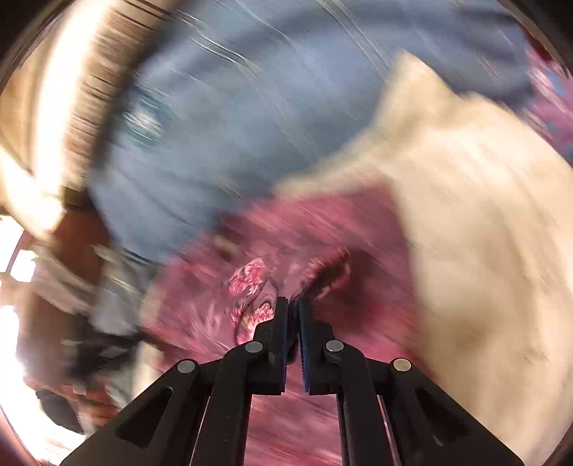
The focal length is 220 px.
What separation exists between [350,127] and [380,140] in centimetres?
4.7

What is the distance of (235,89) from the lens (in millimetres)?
259

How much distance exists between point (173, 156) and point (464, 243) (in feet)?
1.483

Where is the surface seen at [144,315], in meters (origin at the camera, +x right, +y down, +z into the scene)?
(-0.403, 0.197, 0.490)

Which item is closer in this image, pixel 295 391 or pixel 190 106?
pixel 295 391

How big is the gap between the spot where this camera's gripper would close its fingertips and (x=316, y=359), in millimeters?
55

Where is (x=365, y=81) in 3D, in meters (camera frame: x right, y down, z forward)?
(0.090, -0.195, 0.201)

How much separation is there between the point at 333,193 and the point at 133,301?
24.57 inches

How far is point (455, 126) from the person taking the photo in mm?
155

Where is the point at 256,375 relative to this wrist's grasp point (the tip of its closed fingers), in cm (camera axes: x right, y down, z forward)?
(-1.3, 1.0, -6.2)

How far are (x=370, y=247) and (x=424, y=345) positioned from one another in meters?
0.089

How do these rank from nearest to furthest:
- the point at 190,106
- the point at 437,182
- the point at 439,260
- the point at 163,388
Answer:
the point at 163,388, the point at 439,260, the point at 437,182, the point at 190,106

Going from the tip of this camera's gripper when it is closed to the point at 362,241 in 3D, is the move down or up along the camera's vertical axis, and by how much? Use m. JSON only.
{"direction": "up", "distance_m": 0.039}

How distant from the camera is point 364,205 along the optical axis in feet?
0.623

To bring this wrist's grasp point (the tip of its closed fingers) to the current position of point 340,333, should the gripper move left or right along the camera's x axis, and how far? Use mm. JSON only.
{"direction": "right", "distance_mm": 35}

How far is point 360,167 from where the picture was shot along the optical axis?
237 mm

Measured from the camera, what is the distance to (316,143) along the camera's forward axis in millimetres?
278

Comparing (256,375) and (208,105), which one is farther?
(208,105)

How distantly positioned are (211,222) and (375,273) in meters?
0.351

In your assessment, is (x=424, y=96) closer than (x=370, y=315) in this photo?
No

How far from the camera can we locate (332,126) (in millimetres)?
255

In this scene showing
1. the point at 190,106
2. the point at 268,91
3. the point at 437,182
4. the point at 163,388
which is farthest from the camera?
the point at 190,106

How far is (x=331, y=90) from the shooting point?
0.225 m

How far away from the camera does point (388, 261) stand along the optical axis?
15.8 cm

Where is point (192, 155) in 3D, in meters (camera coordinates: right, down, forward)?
(-0.174, -0.159, 0.344)

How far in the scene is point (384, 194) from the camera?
0.188 meters

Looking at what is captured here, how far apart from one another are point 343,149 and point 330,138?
0.023 metres
